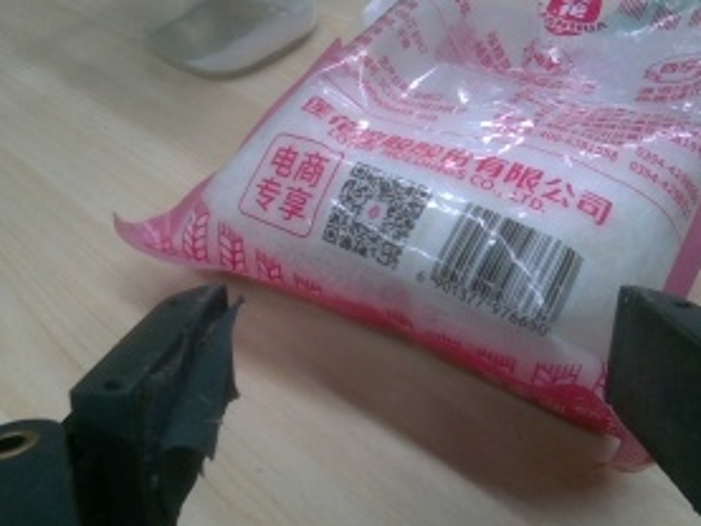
Checking: how far is the spot at pixel (282, 322) from the spot at pixel (59, 249)?
A) 3.4 inches B) 2.3 inches

A

Does the camera see the spot at pixel (477, 6) from a shorter distance than the spot at pixel (489, 309)?
A) Yes B) No

B

Let me know the depth of the spot at pixel (216, 193).
A) 10.1 inches B) 6.2 inches

B

Estimate depth: the spot at pixel (282, 322).
A) 11.9 inches B) 6.6 inches C) 3.6 inches

B

How far off is the spot at pixel (59, 249) from whoever took this picture?
A) 3.6 inches B) 7.6 inches

B

Estimate depth: the spot at pixel (29, 142).
A) 9.1 inches B) 14.7 inches

A

